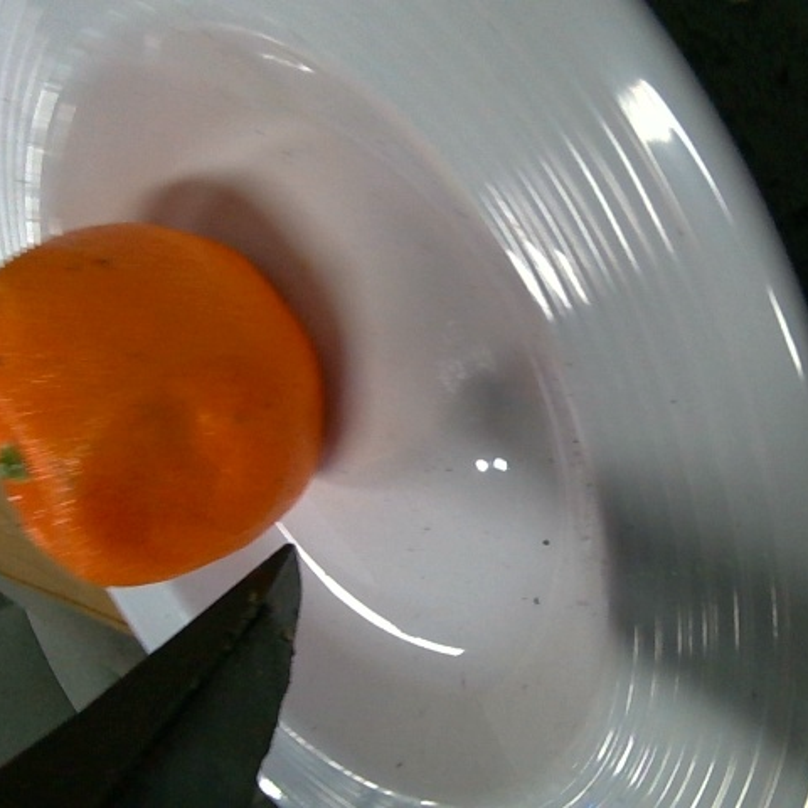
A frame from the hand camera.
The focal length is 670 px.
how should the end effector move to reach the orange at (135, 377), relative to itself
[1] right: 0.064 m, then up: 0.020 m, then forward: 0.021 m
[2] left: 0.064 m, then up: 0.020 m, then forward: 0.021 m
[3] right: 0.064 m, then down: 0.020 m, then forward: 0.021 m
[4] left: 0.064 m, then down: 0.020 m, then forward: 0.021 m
[2] left: 0.064 m, then up: 0.020 m, then forward: 0.021 m
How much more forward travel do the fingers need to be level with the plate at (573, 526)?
0.014 m
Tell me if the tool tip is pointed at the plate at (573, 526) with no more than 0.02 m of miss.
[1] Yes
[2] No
[1] Yes
